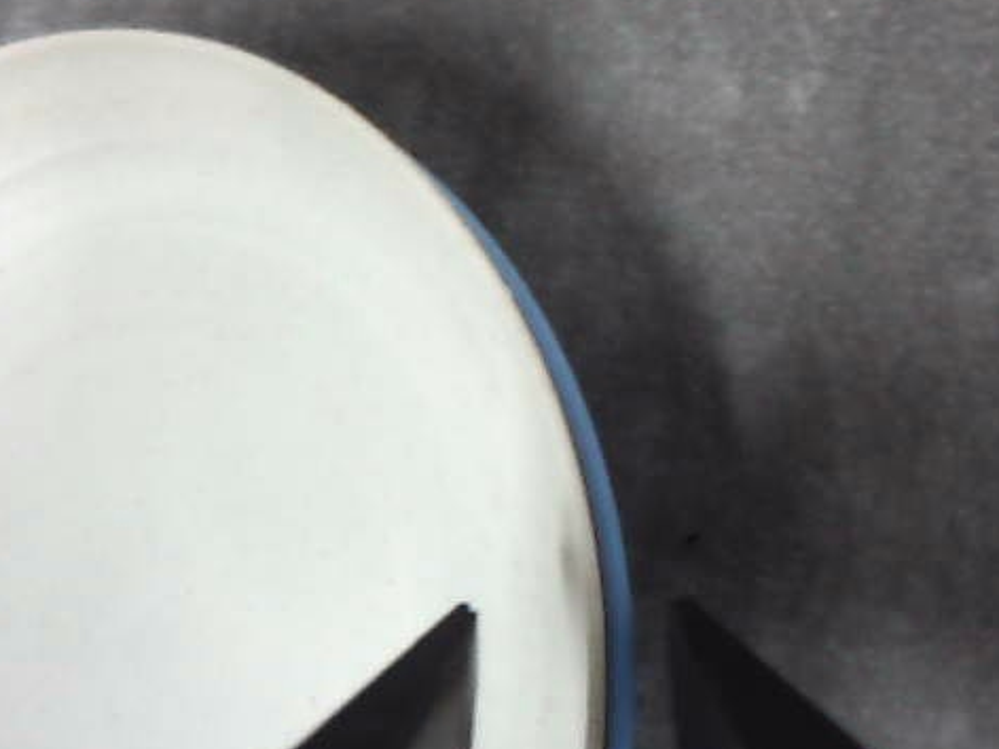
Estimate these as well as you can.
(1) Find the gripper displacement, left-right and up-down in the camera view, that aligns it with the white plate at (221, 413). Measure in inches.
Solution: Left: 2.5 inches; up: 0.4 inches
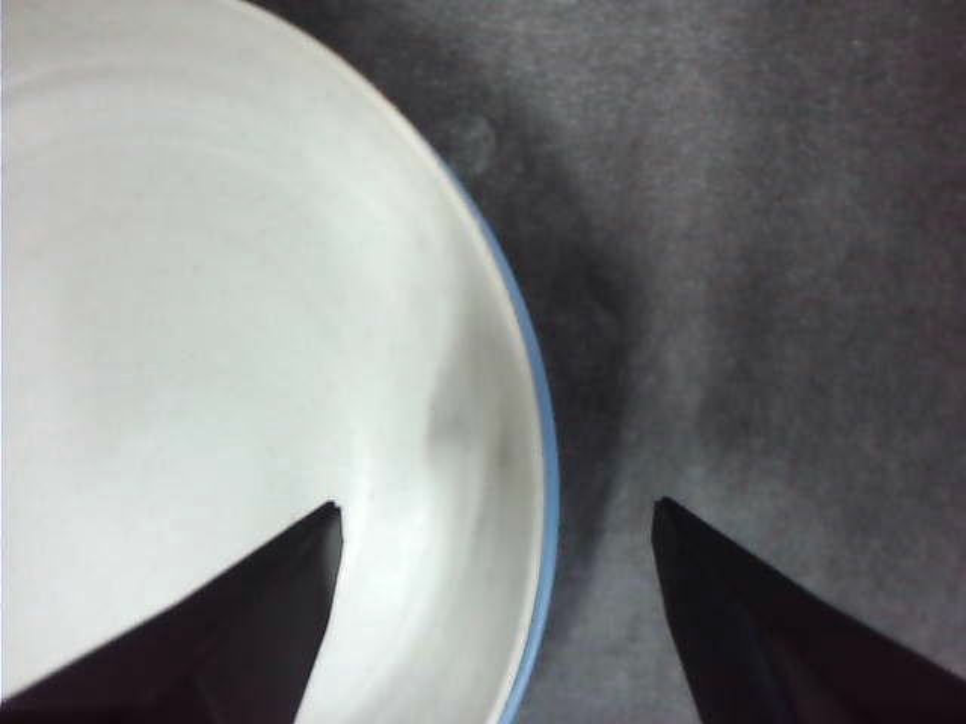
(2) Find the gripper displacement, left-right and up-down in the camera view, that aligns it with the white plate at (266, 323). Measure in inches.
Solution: Left: 2.2 inches; up: 0.8 inches
